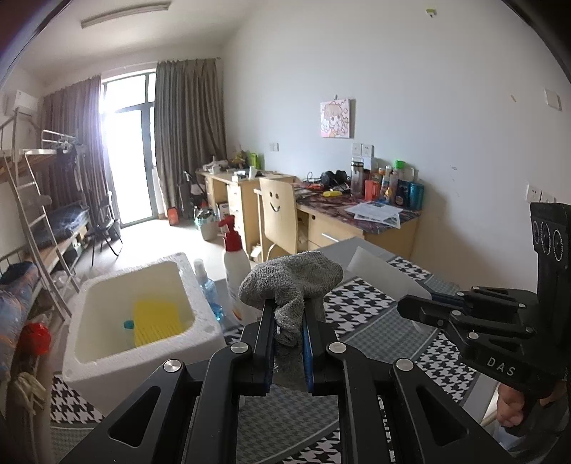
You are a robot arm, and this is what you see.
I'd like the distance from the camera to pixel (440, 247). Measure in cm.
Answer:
The depth is 102.4 cm.
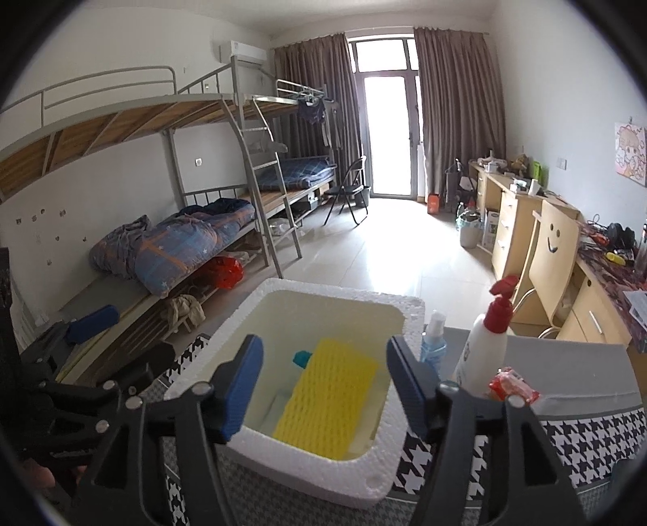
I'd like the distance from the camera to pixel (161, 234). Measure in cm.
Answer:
The depth is 113.2 cm.
